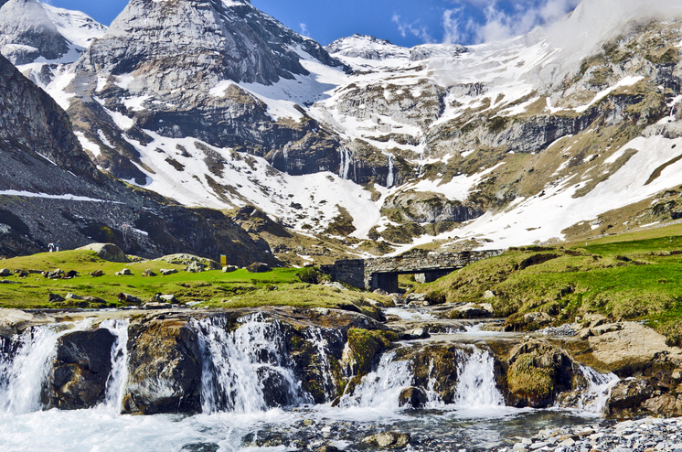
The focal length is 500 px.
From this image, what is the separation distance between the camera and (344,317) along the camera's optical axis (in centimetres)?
4104

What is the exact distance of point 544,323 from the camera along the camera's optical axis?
46.7 metres

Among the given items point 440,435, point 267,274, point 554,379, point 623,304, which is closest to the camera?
point 440,435

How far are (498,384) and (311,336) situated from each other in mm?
13746

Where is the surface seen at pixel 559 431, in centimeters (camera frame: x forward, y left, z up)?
(2358, -1030, -975)

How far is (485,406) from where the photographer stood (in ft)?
103

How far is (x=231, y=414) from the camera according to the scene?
32.2 meters

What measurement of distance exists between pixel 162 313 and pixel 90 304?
20.8 m

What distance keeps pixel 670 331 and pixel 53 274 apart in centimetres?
7093

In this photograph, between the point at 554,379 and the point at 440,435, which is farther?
the point at 554,379

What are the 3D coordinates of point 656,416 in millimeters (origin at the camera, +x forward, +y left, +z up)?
(24546, -15416, -9357)

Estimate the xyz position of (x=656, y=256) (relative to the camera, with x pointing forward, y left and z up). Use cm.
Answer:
(7538, -4687, -467)

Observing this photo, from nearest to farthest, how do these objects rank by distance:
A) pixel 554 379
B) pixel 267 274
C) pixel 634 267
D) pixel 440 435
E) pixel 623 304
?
1. pixel 440 435
2. pixel 554 379
3. pixel 623 304
4. pixel 634 267
5. pixel 267 274

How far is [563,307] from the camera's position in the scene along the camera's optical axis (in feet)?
163

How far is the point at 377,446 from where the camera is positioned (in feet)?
79.6

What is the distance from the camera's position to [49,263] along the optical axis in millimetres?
75453

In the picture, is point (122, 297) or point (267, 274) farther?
point (267, 274)

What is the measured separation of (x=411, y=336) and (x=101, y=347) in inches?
969

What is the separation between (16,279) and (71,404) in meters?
40.9

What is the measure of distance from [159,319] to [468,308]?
3390 centimetres

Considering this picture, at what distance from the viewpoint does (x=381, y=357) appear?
36.1m

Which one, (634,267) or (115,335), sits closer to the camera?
(115,335)

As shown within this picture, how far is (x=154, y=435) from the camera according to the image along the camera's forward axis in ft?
89.3
